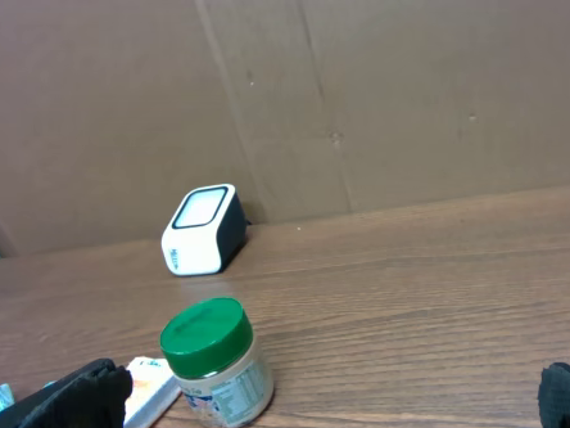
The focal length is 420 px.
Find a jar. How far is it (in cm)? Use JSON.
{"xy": [209, 346], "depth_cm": 29.1}
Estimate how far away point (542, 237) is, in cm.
46.8
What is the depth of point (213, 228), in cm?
56.1
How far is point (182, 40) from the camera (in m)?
0.594
